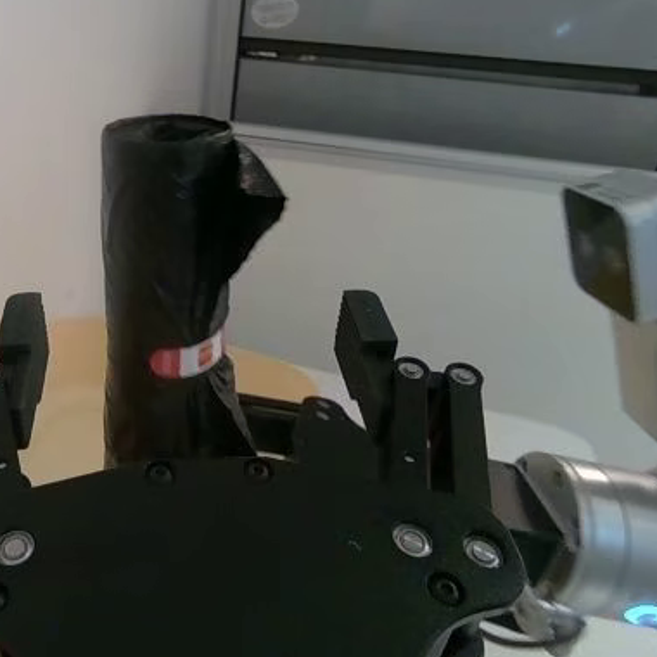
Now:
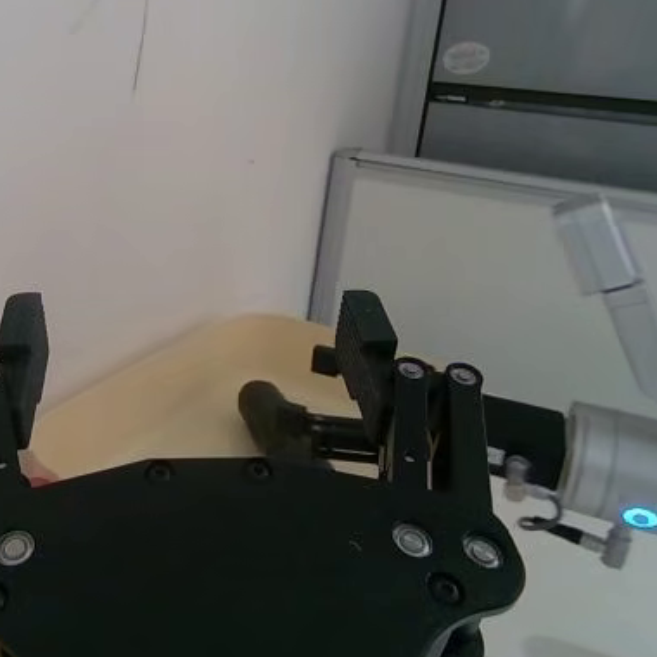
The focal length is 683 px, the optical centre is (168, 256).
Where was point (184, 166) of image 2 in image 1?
out of view
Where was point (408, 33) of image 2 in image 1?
out of view
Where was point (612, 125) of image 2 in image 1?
[416, 79]
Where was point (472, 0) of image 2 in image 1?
out of view
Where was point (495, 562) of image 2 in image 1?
on the gripper
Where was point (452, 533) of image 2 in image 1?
on the gripper
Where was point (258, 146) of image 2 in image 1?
[51, 118]
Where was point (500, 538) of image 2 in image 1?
on the gripper
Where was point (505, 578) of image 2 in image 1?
on the gripper
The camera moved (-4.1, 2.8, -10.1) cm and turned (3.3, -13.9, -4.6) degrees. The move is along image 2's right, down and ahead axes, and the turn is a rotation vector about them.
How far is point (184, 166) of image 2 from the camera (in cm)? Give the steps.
Same point in image 1: out of view, so can't triangulate
Depth by eye ≈ 62.3 cm
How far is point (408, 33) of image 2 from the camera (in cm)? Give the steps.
Same point in image 1: out of view, so can't triangulate
Depth by eye ≈ 107.1 cm
